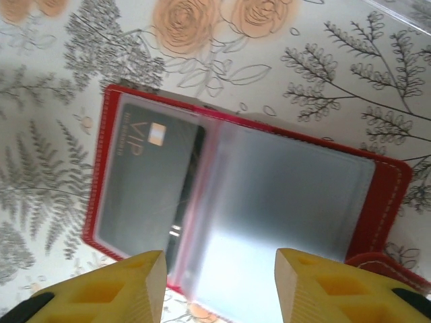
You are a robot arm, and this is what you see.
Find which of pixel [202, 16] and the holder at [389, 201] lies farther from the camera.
Of pixel [202, 16] and the holder at [389, 201], the more remote from the camera is pixel [202, 16].

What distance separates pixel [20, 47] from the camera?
In camera coordinates, pixel [20, 47] has a depth of 19.2 cm.

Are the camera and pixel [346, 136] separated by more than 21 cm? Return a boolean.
False

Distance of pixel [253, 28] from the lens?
The distance from the camera to pixel [253, 28] is 12.5 cm.

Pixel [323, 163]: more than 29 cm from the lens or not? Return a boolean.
False

